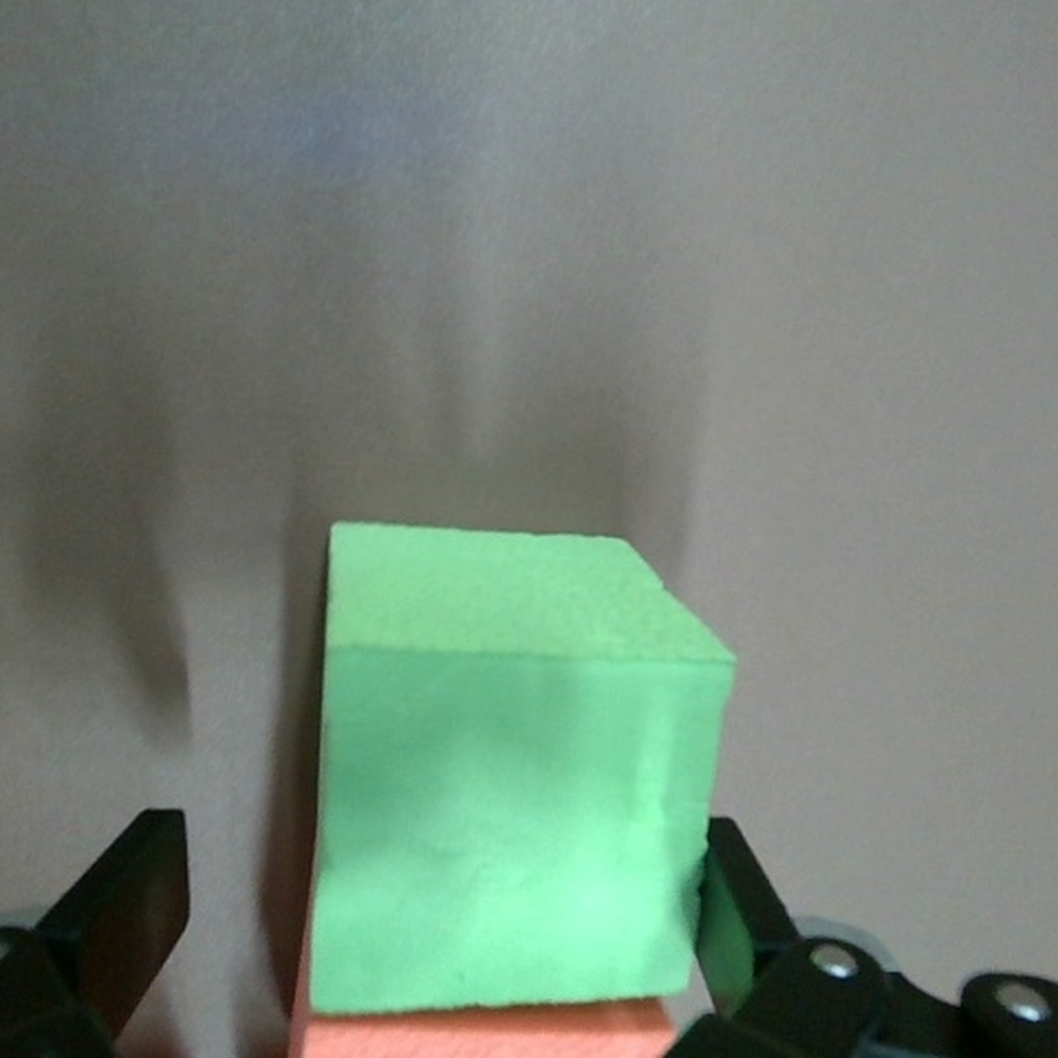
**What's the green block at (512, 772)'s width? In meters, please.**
about 0.059 meters

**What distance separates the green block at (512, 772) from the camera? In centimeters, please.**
about 12.3 centimeters

